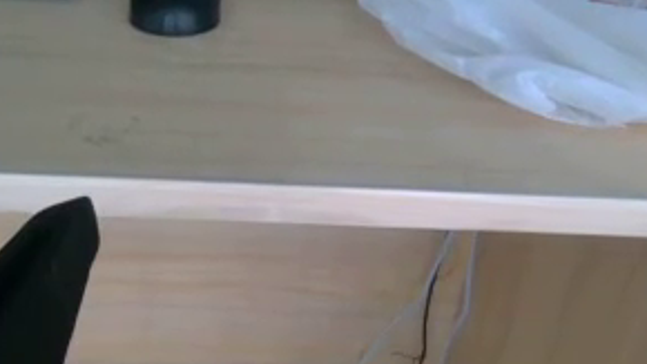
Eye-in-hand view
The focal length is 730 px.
Does the camera see pixel 159,36 at a greater distance than pixel 353,190? Return a boolean. true
How much further away from here is pixel 442,338 than pixel 420,188? Use a full sentence. Subtracting the depth of pixel 420,188 from that of pixel 442,338 gives 67.8 cm.
Distance of pixel 268,273 from the lens? Use a full sentence. The camera sees pixel 268,273 at a depth of 96.5 cm.
between pixel 462,10 and pixel 271,353 which is further from camera
Use a full sentence. Measured from the camera, the farther of pixel 462,10 and pixel 271,353 is pixel 271,353.
Measure the straight-line distance from pixel 420,188 to pixel 268,273. Use a full sentence. The distance from pixel 420,188 to pixel 268,273 is 68.3 cm.
